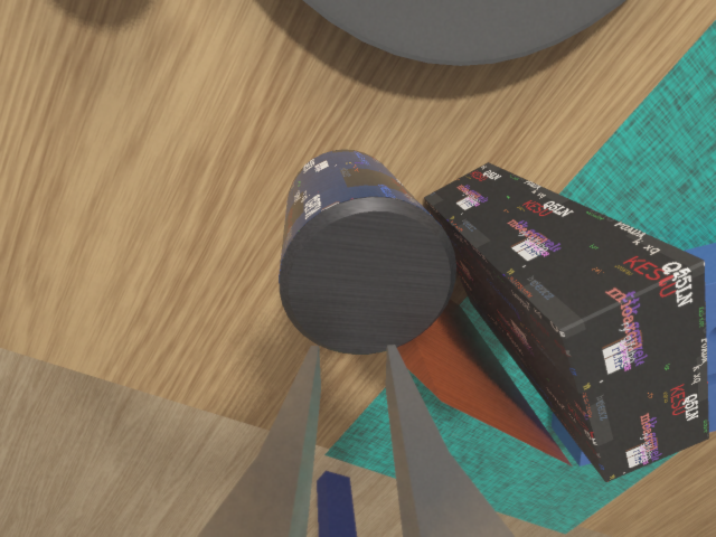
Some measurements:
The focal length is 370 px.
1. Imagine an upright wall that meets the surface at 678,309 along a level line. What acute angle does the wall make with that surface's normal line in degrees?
0
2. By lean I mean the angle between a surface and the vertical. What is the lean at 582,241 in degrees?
0
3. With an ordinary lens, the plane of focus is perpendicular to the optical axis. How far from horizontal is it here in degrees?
28
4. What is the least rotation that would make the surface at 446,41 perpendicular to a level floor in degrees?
57
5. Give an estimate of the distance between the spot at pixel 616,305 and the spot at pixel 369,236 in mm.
84
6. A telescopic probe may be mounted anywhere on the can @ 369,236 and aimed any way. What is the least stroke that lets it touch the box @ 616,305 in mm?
17
